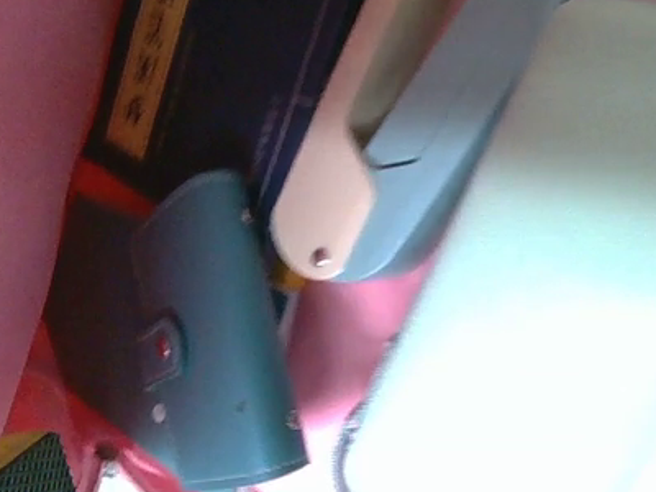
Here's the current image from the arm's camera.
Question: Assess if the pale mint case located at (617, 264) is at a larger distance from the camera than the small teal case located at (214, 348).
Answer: No.

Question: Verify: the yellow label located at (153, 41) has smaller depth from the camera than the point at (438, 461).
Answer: No.

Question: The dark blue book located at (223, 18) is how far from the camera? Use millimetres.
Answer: 256

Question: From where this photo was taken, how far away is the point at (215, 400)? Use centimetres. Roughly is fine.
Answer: 23

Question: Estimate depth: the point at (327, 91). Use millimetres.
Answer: 213

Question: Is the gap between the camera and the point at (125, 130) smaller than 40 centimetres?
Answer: Yes.

